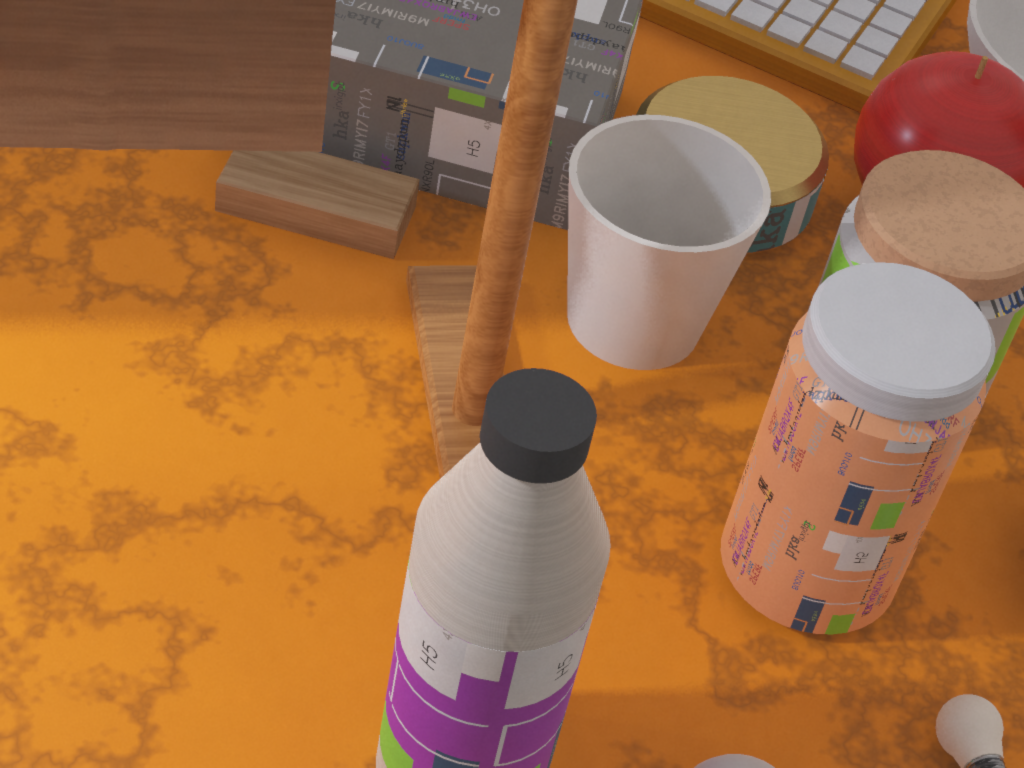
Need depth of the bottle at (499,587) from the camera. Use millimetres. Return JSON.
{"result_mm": 549}
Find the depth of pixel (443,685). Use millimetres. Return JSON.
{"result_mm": 584}
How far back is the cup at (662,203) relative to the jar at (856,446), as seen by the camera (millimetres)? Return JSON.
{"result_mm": 167}
